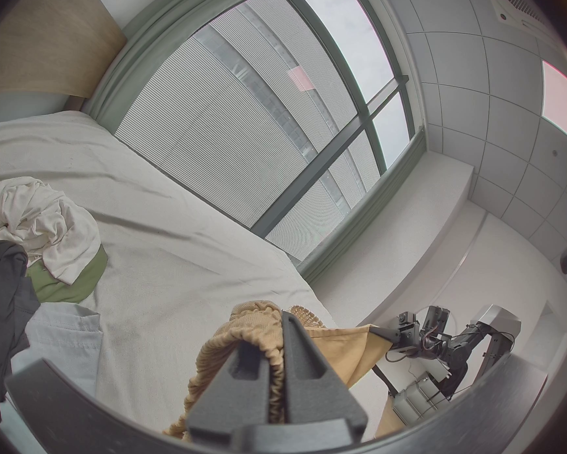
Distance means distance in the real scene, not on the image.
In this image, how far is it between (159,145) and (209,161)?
0.36 m

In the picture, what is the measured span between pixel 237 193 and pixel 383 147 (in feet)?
5.86

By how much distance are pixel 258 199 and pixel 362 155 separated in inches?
48.35

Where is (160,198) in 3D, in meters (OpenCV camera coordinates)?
(-0.534, -0.124, 0.626)

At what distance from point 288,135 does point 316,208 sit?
747mm

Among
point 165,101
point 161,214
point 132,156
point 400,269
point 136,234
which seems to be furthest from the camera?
point 400,269

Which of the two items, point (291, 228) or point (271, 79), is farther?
point (291, 228)

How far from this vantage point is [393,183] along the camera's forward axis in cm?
195.1

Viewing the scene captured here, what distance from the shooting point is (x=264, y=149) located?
1.26 m

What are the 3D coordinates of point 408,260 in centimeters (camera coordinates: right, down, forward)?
(141.7, 37.6, 164.9)

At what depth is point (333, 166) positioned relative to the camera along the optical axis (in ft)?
5.08

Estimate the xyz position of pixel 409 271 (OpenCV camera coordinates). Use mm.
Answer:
(1395, 493, 1595)

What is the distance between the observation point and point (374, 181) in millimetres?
1946

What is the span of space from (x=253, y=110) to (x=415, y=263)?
7.081 ft

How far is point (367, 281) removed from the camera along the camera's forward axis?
181.5cm

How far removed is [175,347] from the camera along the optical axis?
0.809ft

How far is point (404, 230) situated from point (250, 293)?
6.586 feet

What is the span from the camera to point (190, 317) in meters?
0.33

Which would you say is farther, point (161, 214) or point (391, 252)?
point (391, 252)

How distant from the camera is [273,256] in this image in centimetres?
129.7

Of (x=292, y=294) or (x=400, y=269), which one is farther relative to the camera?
(x=400, y=269)

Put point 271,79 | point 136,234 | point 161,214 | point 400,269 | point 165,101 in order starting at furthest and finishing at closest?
point 400,269
point 271,79
point 165,101
point 161,214
point 136,234

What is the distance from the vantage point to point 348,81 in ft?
3.96
